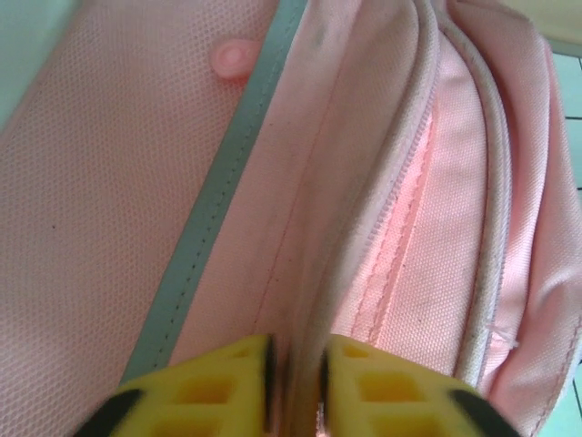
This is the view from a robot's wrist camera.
> Quick one: depth of pixel (243,162)? Measure in inches. Roughly is fine. Number only.
4
> From this vantage point, how far off is pixel (130,215)? Measure in inches. Roughly is fine. Number only.
4
> depth from camera for pixel (221,122)
Measure in inches. Roughly is fine. Number only.
5
> Report the depth value at pixel (255,114). Measure in inches. Roughly is fine. Number only.
5
> Estimate how far from the lens pixel (36,370) is. Measure in inches. Roughly is fine. Number only.
4
